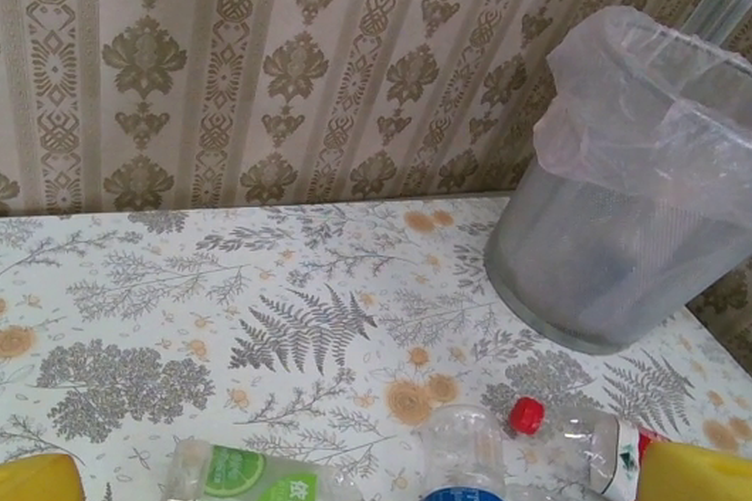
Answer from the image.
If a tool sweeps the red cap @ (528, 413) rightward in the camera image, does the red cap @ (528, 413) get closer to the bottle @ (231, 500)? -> no
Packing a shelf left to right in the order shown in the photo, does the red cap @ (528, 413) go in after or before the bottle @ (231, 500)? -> after
